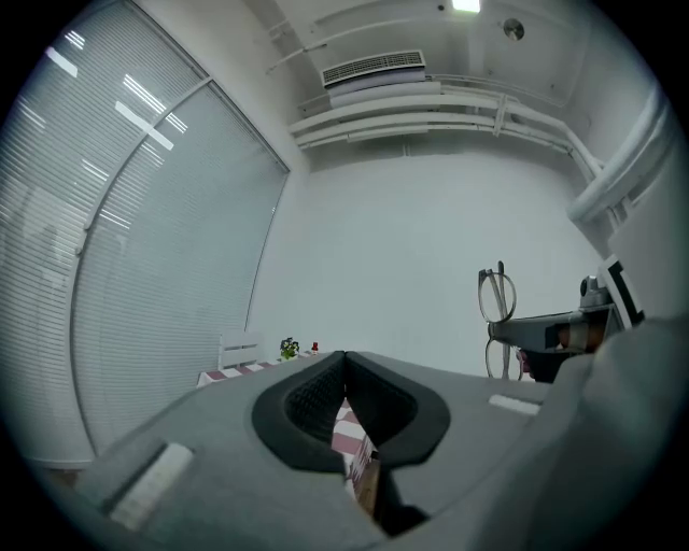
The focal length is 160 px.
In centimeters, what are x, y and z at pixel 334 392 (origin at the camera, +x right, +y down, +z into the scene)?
(-0.6, 7.5, 8.9)

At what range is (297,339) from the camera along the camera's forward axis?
4.011 feet

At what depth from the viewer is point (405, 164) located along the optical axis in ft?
4.426

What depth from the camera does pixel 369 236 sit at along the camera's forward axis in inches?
49.75

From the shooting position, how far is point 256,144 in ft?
3.343

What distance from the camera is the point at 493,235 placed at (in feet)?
3.092

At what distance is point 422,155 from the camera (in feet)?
4.325

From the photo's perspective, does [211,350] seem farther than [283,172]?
No

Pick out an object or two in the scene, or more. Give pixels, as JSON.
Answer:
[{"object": "glasses", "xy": [496, 297]}]

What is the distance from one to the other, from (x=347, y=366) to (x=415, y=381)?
47 mm

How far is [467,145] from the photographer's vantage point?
3.905 feet

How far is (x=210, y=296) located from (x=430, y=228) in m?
1.586

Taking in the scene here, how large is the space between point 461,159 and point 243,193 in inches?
76.48

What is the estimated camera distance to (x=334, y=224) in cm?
140.2

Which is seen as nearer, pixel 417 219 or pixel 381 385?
pixel 381 385

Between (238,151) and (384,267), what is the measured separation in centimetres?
138.5

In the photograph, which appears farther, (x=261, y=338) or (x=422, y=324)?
(x=261, y=338)

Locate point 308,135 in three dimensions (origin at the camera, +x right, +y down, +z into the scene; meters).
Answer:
(-0.364, -1.419, 1.339)
